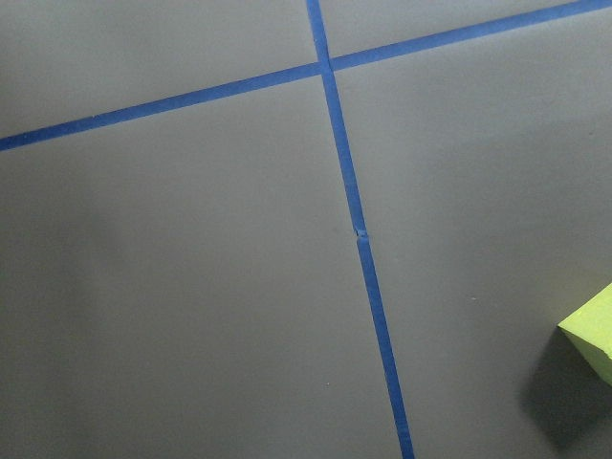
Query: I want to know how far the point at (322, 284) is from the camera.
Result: around 35.7cm
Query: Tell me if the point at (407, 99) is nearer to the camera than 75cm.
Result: yes
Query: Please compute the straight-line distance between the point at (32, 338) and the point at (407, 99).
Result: around 36.2cm
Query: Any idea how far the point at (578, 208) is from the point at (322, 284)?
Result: around 20.8cm
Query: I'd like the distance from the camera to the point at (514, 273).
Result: around 35.1cm
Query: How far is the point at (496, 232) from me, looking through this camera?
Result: around 35.0cm
